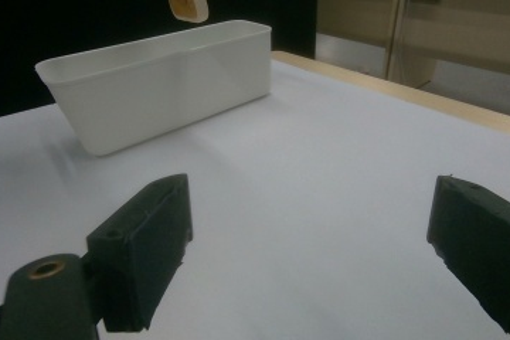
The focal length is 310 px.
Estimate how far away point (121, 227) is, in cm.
6.6
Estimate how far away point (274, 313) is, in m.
0.200
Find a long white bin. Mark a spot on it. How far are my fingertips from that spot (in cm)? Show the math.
Where the fingertips would meet: at (305, 187), depth ≈ 11.2 cm
Long white bin: at (135, 88), depth ≈ 33.9 cm
Forward = object depth - fingertip depth = 33.9 - 11.2 = 22.7 cm
Right of the fingertips ≈ -17.0 cm
Down from the fingertips ≈ -9.6 cm
Total distance = √(forward² + right² + down²) = √(22.7² + (-17.0)² + (-9.6)²) = 29.9 cm
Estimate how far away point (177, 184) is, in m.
0.087
